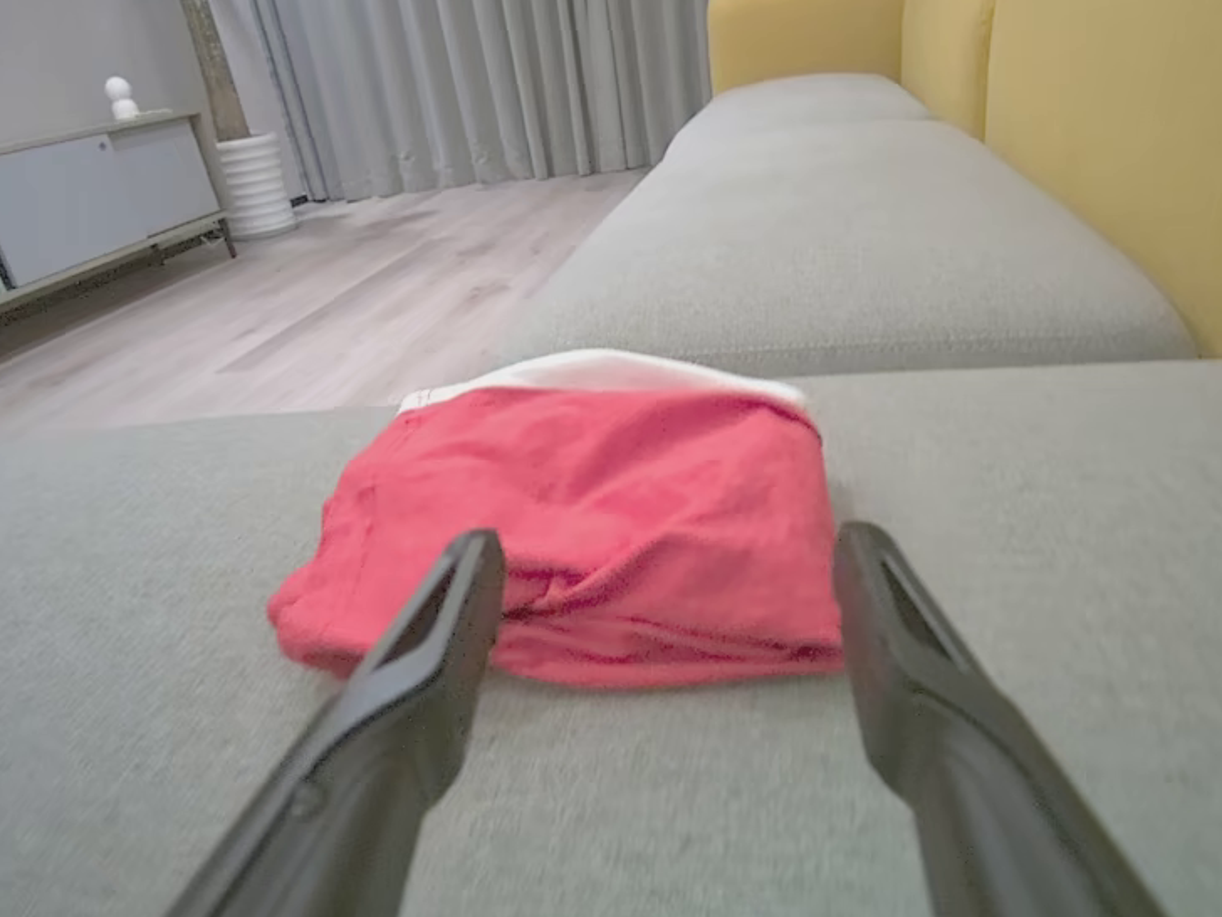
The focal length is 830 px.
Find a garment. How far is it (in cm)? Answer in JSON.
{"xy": [630, 459], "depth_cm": 29.1}
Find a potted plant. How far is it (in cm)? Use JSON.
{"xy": [249, 153], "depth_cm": 305.3}
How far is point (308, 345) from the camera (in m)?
1.92
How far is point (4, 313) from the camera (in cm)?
243.5
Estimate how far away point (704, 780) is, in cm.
21.4
